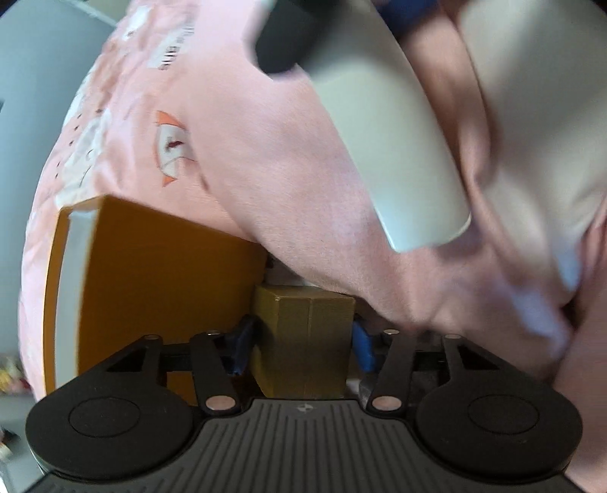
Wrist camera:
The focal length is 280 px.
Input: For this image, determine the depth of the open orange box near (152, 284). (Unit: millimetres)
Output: 111 millimetres
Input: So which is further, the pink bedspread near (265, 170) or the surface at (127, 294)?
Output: the pink bedspread near (265, 170)
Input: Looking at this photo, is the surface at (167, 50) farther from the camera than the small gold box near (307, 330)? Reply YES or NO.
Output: YES
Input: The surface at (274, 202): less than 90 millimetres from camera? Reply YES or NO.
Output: NO
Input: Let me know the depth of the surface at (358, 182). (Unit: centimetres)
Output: 10.7 centimetres
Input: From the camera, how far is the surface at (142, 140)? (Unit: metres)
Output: 0.248 metres
